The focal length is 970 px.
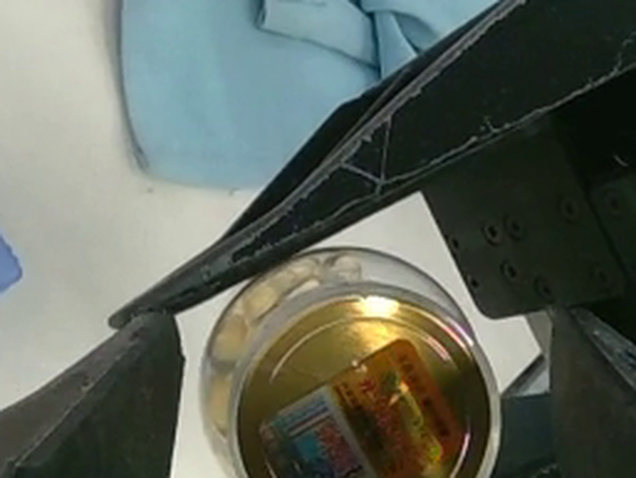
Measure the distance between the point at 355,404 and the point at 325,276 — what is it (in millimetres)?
21

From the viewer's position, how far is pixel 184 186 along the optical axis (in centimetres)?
48.2

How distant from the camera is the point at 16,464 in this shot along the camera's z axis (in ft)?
0.297

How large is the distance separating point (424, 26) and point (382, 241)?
13.9cm

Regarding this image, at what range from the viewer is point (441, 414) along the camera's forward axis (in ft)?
0.484

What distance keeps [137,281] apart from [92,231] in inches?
1.21

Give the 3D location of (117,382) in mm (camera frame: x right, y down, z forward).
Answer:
(-23, 16, 114)

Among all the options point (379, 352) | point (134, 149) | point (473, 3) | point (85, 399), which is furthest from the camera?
point (473, 3)

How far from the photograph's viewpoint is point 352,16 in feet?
1.949

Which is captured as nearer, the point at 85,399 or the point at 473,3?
the point at 85,399

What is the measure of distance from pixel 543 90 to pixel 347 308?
0.152 feet

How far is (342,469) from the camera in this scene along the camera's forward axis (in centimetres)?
14.9

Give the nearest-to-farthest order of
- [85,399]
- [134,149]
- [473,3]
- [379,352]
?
[85,399], [379,352], [134,149], [473,3]

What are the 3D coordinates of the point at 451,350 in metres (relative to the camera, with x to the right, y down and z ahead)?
(0.021, 0.017, 0.148)

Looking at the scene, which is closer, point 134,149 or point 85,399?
point 85,399

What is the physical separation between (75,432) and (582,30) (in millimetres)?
95

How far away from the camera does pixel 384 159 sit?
0.164 metres

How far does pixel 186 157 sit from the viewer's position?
0.479 meters

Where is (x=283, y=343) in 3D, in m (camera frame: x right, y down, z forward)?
(-0.005, 0.016, 0.148)

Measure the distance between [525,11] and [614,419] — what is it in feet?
0.231

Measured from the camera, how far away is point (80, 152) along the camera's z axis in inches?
17.48

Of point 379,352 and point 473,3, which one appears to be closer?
point 379,352

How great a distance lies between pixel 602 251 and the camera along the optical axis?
0.181 m
